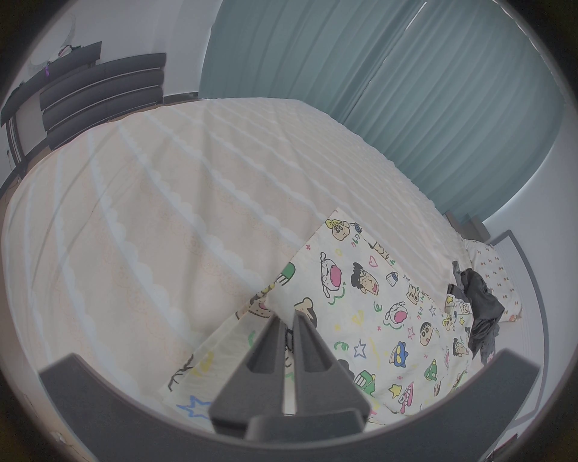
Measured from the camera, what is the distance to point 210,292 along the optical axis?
0.430 ft

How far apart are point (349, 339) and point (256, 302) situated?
0.117m

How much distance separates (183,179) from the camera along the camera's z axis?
0.615 feet

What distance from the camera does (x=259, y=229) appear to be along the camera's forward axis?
194mm

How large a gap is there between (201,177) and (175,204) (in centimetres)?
5.9

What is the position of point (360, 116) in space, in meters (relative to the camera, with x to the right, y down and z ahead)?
(0.565, -0.895, 0.980)

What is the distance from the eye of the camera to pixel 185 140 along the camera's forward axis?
0.234 m

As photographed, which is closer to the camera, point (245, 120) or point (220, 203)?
point (220, 203)

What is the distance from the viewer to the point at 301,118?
58.5 cm

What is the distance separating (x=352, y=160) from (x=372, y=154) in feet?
1.132

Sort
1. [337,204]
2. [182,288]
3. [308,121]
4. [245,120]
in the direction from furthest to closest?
1. [308,121]
2. [245,120]
3. [337,204]
4. [182,288]

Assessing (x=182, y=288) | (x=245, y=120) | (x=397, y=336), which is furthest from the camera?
(x=245, y=120)

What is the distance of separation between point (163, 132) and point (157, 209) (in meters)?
0.208

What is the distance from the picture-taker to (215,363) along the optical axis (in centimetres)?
9.1

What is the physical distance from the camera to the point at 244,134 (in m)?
0.321

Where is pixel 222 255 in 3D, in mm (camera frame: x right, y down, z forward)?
(-69, 26, 156)

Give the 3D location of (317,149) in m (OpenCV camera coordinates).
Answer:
(0.087, -0.243, 0.426)

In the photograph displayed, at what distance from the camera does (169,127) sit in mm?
241

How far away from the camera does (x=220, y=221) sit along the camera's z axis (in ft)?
0.581

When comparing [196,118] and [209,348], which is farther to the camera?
[196,118]

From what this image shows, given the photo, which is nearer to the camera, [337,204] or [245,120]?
[337,204]

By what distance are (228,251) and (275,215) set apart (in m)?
0.085

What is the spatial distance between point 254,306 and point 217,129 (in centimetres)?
35.9
